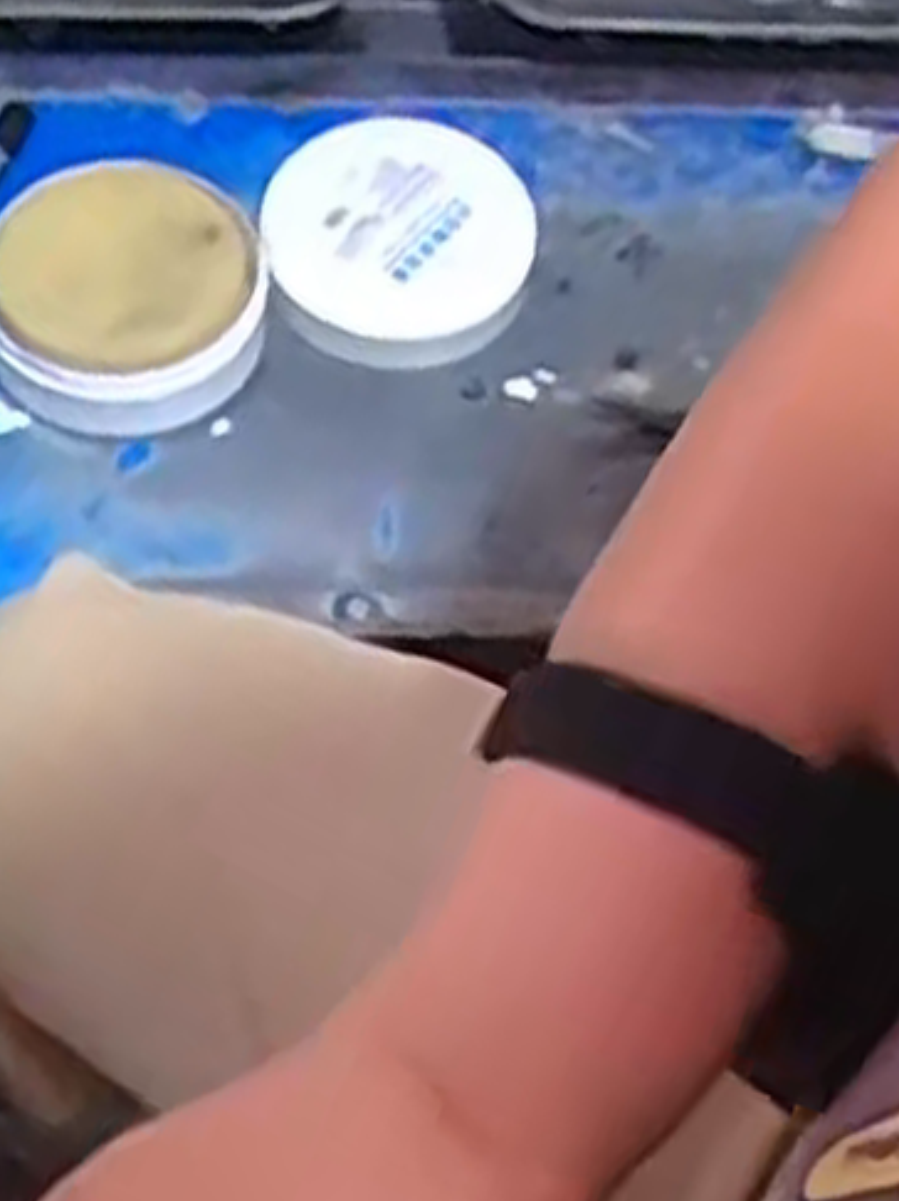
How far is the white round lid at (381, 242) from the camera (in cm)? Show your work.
Endpoints: (258, 234), (539, 234)
Physical size ≈ 10.7 cm
Size in pixels = 539 - 258 = 281 px
Focal length ≈ 1960 px
Depth = focal length × physical size / size in pixels = 1960 × 10.7 / 281 = 74.6 cm
